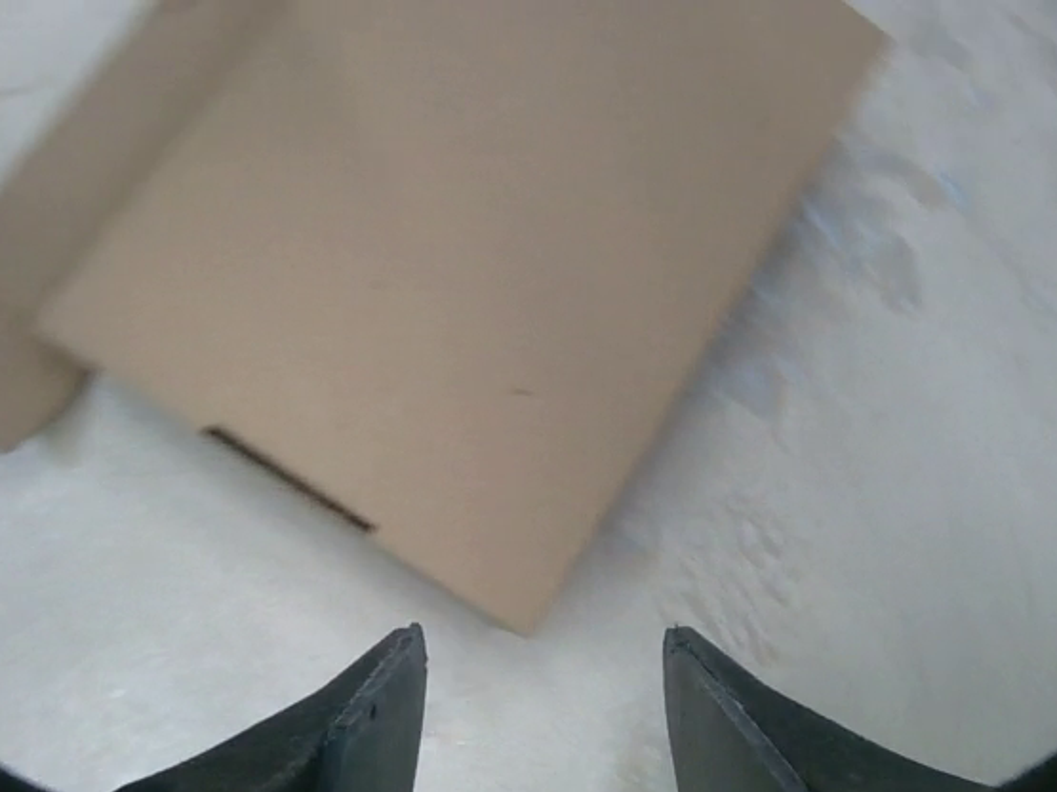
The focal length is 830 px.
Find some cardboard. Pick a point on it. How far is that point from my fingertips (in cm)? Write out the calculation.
Where the fingertips would meet: pixel (545, 615), depth ~ 14.8 cm
Cardboard: pixel (408, 271), depth ~ 26.9 cm
Ahead = object depth - fingertip depth = 26.9 - 14.8 = 12.1 cm
Right of the fingertips ~ -4.6 cm
Down from the fingertips ~ -9.0 cm
Total distance = sqrt(ahead**2 + right**2 + down**2) = sqrt(12.1**2 + (-4.6)**2 + (-9.0)**2) = 15.8 cm
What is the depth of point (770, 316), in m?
0.356
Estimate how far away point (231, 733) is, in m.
0.306
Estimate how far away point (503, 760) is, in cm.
32.1
